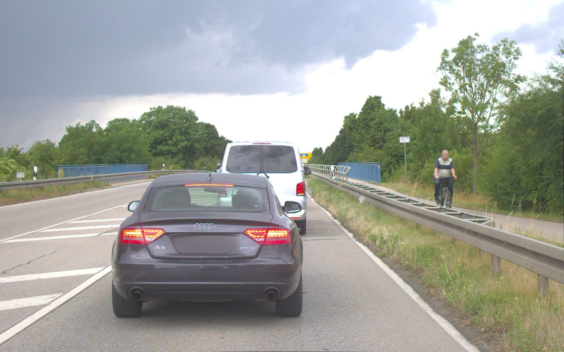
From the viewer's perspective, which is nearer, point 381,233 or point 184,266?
point 184,266

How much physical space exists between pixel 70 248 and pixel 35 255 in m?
1.36

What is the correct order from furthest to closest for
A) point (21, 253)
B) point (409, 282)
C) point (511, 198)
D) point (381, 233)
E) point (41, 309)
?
point (511, 198), point (381, 233), point (21, 253), point (409, 282), point (41, 309)

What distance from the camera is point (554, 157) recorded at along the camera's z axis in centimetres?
2781

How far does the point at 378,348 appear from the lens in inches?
327

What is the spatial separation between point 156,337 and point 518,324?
3.12m

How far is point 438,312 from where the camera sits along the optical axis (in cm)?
1022

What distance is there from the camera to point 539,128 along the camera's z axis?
29.1m

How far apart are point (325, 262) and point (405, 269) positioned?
162cm

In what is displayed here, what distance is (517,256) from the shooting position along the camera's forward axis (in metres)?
10.4

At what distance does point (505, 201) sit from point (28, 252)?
19153 mm

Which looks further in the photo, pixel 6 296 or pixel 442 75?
pixel 442 75

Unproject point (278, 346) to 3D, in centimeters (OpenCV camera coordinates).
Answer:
(-2, 143, 834)

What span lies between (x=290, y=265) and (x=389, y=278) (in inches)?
182

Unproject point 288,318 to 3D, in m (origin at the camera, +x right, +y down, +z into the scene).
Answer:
(0.08, 1.35, 9.37)

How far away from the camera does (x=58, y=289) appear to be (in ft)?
39.1

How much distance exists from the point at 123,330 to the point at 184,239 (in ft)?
3.48

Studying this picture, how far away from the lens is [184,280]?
8.72 metres

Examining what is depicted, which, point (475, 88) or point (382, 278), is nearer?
point (382, 278)

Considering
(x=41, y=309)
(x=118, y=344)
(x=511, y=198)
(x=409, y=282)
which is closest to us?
(x=118, y=344)

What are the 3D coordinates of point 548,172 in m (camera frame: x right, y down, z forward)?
(8.00, -0.01, 30.03)

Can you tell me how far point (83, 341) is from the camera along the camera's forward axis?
28.2ft

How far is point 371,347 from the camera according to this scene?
832 cm
